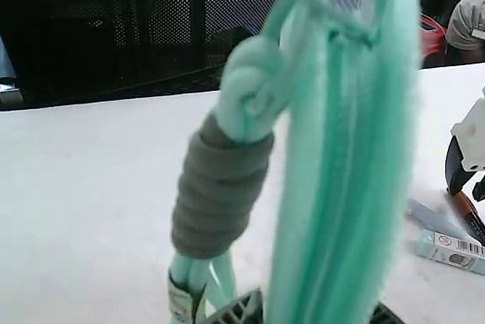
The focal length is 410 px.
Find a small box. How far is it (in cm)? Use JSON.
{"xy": [464, 254], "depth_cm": 31.9}
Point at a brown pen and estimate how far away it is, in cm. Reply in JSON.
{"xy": [464, 206], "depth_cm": 37.4}
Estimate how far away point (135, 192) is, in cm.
33.1
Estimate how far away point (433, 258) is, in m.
0.326
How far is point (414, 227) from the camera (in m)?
0.352
